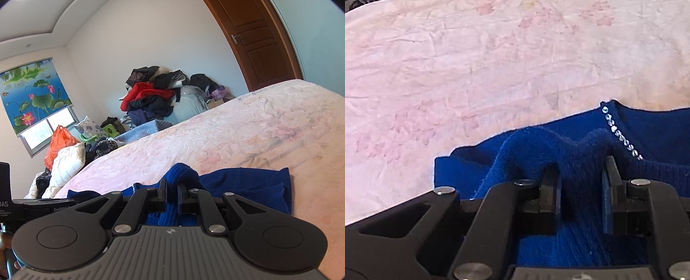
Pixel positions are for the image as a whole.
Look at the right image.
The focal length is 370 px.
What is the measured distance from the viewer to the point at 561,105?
1.104 ft

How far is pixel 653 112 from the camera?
297 mm

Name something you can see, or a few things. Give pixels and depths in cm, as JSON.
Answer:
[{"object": "pink floral bedspread", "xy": [585, 26], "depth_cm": 42.8}]

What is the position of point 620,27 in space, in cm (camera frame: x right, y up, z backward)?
(12.1, 13.2, -40.7)

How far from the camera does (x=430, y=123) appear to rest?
363mm

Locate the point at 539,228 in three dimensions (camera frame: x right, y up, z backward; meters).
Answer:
(0.005, -0.025, -0.100)

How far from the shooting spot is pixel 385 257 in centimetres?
6.8

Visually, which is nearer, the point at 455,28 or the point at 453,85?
the point at 453,85

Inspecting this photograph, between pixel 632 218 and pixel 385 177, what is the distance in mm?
276

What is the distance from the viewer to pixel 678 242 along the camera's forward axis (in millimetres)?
69

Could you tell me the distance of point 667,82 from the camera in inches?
12.61

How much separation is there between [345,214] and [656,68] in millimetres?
329

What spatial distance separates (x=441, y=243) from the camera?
0.08 m

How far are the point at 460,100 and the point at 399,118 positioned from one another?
0.07 metres

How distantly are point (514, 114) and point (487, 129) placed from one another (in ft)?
0.09

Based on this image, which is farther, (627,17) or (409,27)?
(409,27)

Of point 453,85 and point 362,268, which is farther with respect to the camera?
point 453,85

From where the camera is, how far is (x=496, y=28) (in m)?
0.47
